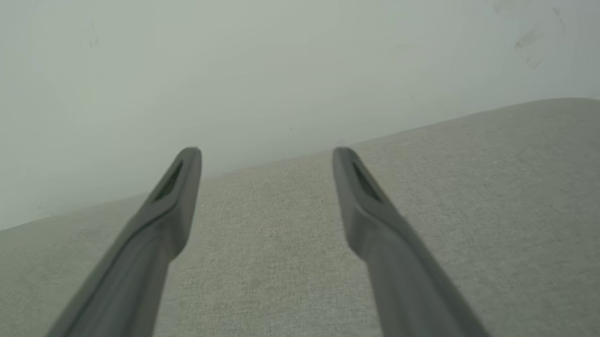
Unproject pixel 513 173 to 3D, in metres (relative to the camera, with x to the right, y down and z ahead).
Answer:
(0.205, 0.004, 0.340)

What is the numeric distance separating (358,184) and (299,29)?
0.544m

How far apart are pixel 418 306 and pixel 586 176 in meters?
0.339

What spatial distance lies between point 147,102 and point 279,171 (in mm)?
363

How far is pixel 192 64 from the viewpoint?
1.989 ft

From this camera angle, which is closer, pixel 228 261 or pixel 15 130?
pixel 228 261

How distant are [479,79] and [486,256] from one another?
45.7cm

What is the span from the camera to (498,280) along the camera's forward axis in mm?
252

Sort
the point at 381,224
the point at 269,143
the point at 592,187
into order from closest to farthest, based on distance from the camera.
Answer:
the point at 381,224 < the point at 592,187 < the point at 269,143

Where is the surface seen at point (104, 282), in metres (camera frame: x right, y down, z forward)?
(-0.039, 0.023, 0.064)

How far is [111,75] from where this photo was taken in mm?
617

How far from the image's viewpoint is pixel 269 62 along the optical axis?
1.985ft

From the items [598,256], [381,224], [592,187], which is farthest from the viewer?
[592,187]

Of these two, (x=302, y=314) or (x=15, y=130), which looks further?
(x=15, y=130)

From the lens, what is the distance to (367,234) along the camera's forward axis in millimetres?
84

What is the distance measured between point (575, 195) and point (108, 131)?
76.1 centimetres

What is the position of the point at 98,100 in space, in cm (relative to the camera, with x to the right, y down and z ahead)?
(-42.2, -14.1, 64.5)

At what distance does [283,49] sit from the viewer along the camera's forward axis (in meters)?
0.592

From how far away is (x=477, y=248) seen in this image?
277 mm

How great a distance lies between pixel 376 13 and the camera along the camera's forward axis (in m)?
0.563

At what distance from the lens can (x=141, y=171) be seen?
731 millimetres

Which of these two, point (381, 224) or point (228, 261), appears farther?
point (228, 261)

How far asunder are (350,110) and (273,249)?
39.9 centimetres
